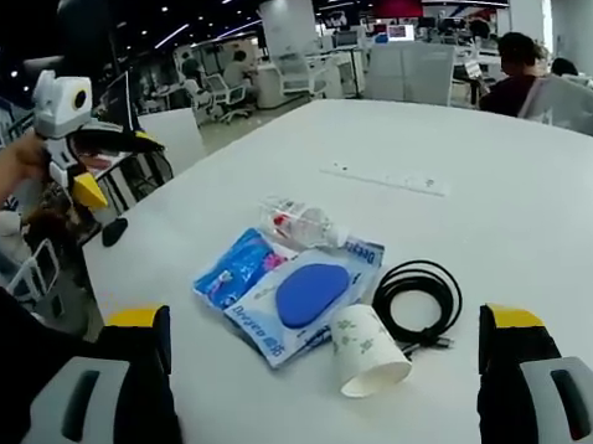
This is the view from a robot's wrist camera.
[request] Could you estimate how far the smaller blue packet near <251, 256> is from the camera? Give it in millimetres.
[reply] Around 388 millimetres.
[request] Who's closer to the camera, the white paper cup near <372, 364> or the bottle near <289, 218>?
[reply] The white paper cup is closer to the camera.
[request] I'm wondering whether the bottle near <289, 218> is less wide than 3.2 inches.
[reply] yes
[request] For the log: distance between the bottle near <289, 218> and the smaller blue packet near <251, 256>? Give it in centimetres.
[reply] Roughly 8.4 centimetres.
